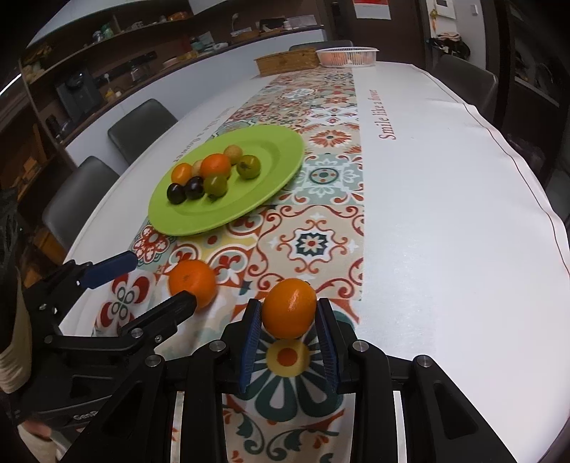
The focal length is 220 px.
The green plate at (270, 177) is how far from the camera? 222 mm
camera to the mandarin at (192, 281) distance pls 149 mm
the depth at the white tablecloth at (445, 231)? 155 mm
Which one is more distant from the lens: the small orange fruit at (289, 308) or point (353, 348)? the small orange fruit at (289, 308)
